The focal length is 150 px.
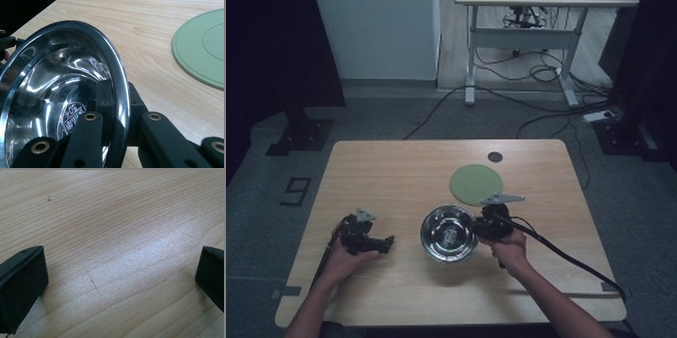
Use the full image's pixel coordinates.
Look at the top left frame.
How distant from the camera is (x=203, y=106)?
17.7cm

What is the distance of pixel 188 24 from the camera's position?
256 mm

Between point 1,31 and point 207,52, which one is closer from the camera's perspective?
point 207,52

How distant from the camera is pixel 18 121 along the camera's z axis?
0.534 feet

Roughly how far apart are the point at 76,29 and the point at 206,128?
15.9 cm

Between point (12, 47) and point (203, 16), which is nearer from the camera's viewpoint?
point (203, 16)

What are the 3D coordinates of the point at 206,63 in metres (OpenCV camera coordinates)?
(0.121, -0.027, 0.205)

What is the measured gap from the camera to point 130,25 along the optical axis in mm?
299

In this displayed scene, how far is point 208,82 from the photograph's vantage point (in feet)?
0.621

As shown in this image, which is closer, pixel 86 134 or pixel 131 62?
pixel 86 134

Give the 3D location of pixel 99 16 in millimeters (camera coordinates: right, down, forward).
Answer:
(-29, -155, 347)

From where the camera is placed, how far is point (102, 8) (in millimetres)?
365

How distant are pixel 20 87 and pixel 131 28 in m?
0.218

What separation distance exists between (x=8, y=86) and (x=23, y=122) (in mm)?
45

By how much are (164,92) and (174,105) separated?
2.1 centimetres

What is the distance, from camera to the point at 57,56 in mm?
167

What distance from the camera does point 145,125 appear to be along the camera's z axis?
69 millimetres
